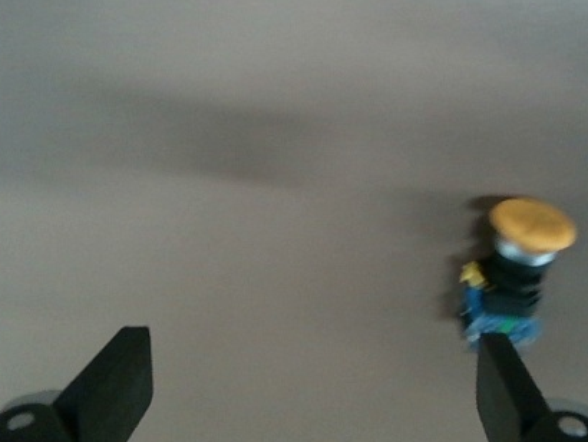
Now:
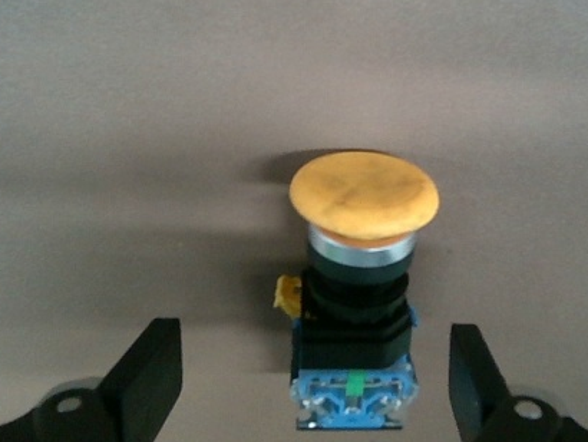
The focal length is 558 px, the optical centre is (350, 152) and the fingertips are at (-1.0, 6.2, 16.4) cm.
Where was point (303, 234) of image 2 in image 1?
[491, 240]
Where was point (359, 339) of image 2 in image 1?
[512, 302]
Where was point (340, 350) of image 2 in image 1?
[501, 307]
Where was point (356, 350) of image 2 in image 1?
[509, 308]
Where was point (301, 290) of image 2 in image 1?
[483, 270]
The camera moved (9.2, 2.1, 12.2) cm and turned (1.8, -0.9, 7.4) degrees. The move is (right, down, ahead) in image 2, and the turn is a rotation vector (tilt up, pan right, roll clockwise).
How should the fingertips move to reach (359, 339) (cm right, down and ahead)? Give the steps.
Match in image 1: (512, 302)
Lens distortion: small
Corrected for the turn = (512, 302) rotated by (-1.8, 0.9, -7.4) degrees = (542, 299)
Disparity in x = 542 - 359 = 183 px
Pixels from centre = 542 - 350 = 192 px
Depth = (focal length × move right - pixels from centre × move ahead) / disparity = (558 × 9.2 - 192 × 12.2) / 183 = (5133.6 - 2342.4) / 183 = 2791.2 / 183 = 15.3 cm
Right of the camera = (x - centre x) × depth / focal length = (359 - 350) × 15.3 / 558 = 0.2 cm
Down from the camera = (y - centre y) × depth / focal length = (339 - 152) × 15.3 / 558 = 5.1 cm
Offset = (right, down, depth) - fingertips = (0.2, 5.1, 15.3) - (-1.0, 6.2, 16.4) = (1.2, -1.1, -1.1) cm
Between the fingers? maybe
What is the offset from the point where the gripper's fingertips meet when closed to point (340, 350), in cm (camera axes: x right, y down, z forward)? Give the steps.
Match in image 1: (501, 307)
Lens distortion: small
Corrected for the turn = (501, 307) rotated by (-1.8, 0.9, -7.4) degrees = (532, 305)
Disparity in x = 532 - 340 = 192 px
Pixels from centre = 532 - 350 = 182 px
Depth = (focal length × move right - pixels from centre × move ahead) / disparity = (558 × 9.2 - 182 × 12.2) / 192 = (5133.6 - 2220.4) / 192 = 2913.2 / 192 = 15.2 cm
Right of the camera = (x - centre x) × depth / focal length = (340 - 350) × 15.2 / 558 = -0.3 cm
Down from the camera = (y - centre y) × depth / focal length = (350 - 152) × 15.2 / 558 = 5.4 cm
Offset = (right, down, depth) - fingertips = (-0.3, 5.4, 15.2) - (-1.0, 6.2, 16.4) = (0.7, -0.8, -1.2) cm
Between the fingers? yes
